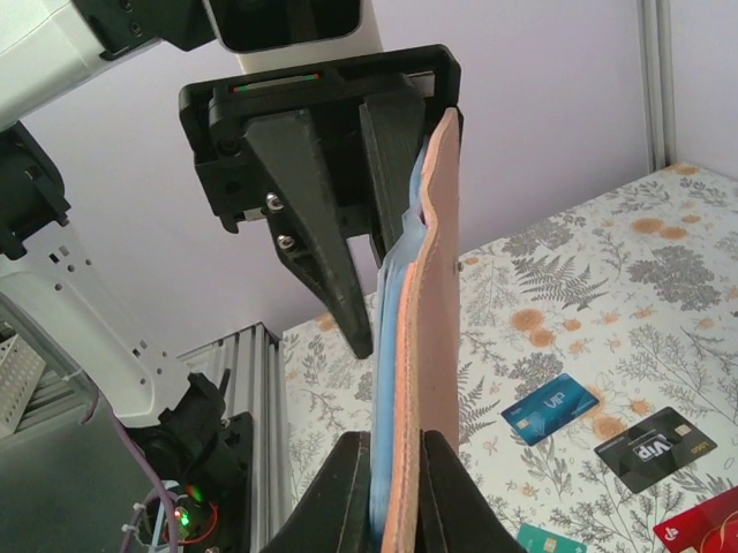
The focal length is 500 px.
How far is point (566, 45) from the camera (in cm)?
71.5
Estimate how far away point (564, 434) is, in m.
0.475
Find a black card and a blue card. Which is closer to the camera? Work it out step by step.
Black card: at (662, 442), depth ≈ 43.5 cm
Blue card: at (560, 400), depth ≈ 50.8 cm
Compare the depths: 43.5 < 50.8
Closer to the camera: black card
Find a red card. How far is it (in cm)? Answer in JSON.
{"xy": [730, 524], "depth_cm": 36.6}
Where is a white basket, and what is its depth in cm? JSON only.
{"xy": [0, 379], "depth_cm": 83.8}
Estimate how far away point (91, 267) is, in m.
0.415
